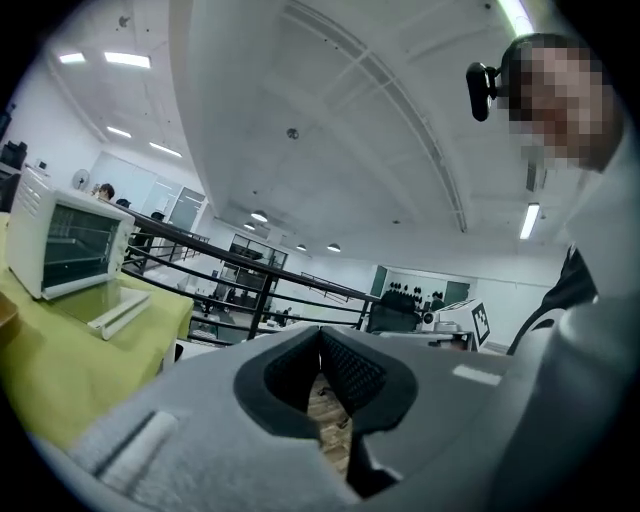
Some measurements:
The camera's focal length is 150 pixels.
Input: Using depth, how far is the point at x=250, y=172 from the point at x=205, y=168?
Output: about 1.44 m
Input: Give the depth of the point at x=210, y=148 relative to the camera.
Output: about 1.97 m
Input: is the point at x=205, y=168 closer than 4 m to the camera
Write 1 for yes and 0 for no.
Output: 1
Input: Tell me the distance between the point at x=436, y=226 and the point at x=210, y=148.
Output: about 5.84 m
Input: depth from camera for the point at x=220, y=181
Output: about 3.35 m
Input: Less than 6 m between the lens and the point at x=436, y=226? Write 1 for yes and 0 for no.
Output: 1
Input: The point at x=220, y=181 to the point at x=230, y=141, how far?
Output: about 1.41 m
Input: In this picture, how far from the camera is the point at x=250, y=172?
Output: about 3.63 m
